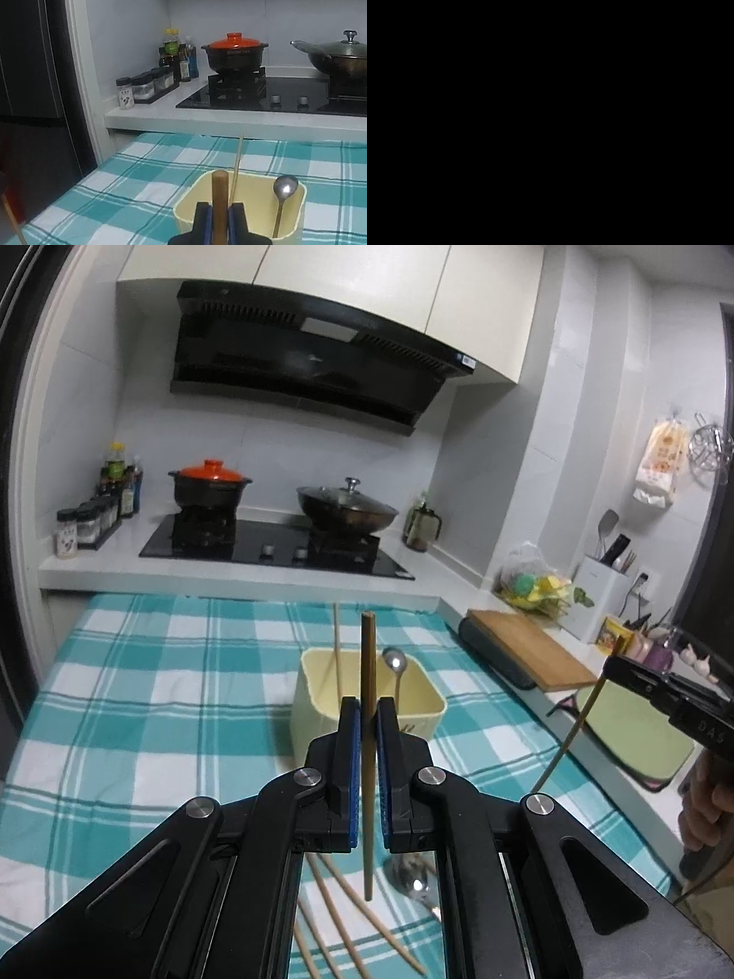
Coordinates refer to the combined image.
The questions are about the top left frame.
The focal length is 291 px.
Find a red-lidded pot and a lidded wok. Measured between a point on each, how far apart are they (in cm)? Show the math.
Red-lidded pot: pixel (234, 52), depth ≈ 97.4 cm
Lidded wok: pixel (350, 57), depth ≈ 78.3 cm
Gap in the image plane ≈ 34.1 cm
Depth gap = 97.4 - 78.3 = 19.1 cm
Total distance = sqrt(gap in the image plane^2 + depth gap^2) = sqrt(34.1^2 + 19.1^2) = 39.1 cm
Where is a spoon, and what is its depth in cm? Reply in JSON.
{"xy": [285, 187], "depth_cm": 39.3}
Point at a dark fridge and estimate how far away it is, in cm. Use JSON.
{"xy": [15, 42], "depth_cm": 95.7}
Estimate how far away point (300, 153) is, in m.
0.714
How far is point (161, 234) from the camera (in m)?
0.493
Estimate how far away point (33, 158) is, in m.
1.190
